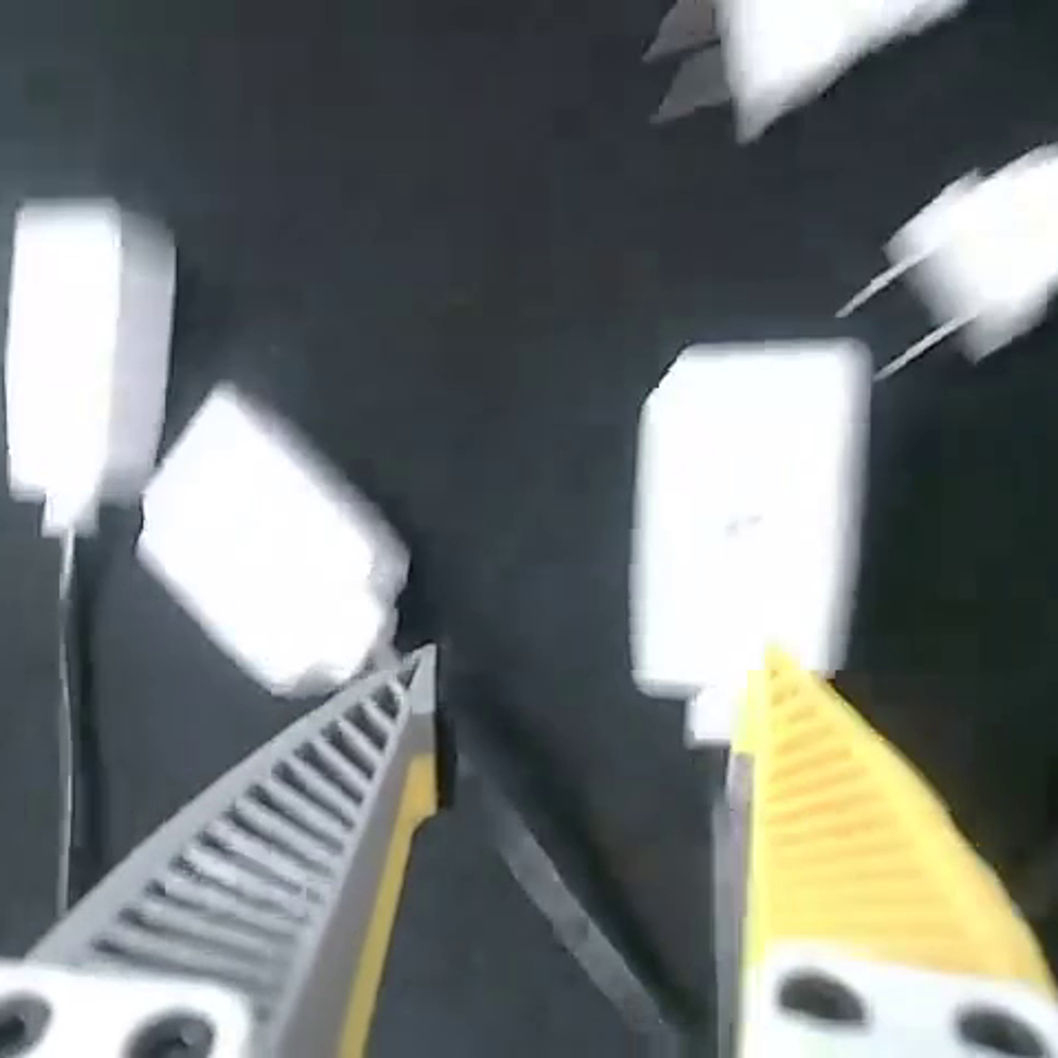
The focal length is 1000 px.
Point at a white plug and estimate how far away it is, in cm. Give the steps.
Location: (93, 270)
Edges: (73, 531), (98, 202)
Size in the image = sqrt((98 - 73)^2 + (531 - 202)^2) = 330 px
Physical size ≈ 7.5 cm
Depth = focal length * physical size / size in the image = 1000 * 7.5 / 330 = 22.7 cm
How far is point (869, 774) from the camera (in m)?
0.103
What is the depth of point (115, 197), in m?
0.226
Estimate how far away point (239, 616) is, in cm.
19.1
